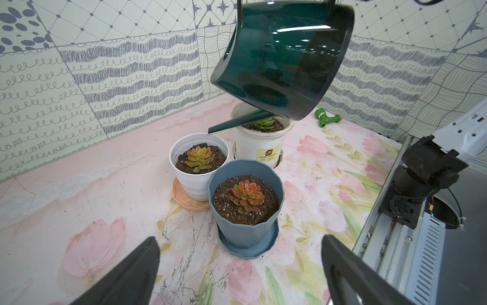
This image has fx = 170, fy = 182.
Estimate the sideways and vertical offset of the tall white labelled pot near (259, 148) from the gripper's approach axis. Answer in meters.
Move 0.048 m right and 0.106 m down.
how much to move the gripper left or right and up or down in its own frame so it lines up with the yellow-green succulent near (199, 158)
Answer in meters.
You'd move 0.089 m left and 0.099 m down.
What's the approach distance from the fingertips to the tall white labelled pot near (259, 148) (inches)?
Approximately 12.7 in.
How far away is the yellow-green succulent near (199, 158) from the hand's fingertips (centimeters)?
29.2 cm.
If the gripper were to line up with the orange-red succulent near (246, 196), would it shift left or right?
Should be right.
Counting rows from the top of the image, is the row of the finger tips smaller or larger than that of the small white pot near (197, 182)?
The row number is larger for the finger tips.
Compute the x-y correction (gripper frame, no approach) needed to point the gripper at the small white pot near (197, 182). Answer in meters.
The alignment correction needed for the small white pot near (197, 182) in the gripper's own frame is 0.087 m left and 0.126 m down.
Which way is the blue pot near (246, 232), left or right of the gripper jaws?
Right, as far as I can tell.
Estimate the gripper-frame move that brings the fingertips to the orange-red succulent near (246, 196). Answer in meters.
Move 0.011 m right, 0.126 m down and 0.180 m forward.
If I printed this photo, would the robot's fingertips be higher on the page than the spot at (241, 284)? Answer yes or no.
Yes.
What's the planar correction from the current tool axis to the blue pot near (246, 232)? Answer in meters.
The in-plane displacement from the gripper axis to the blue pot near (246, 232) amounts to 0.010 m right and 0.149 m down.
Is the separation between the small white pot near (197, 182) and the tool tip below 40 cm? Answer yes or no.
Yes
